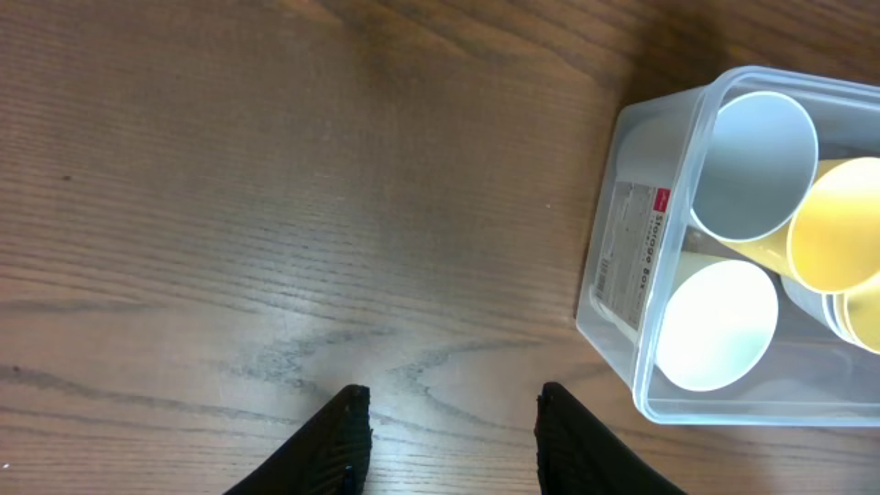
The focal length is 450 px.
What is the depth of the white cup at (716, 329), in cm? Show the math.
Real size ≈ 7.5 cm
Opposite edges: (702, 390), (734, 261)
Size in the image = sqrt((734 - 702)^2 + (390 - 261)^2) = 133 px
Distance from the camera = focal length * real size / size in the image = 450 * 7.5 / 133 = 25.4 cm
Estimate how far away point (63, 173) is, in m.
0.244
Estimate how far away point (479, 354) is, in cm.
32.0
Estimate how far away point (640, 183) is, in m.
0.255
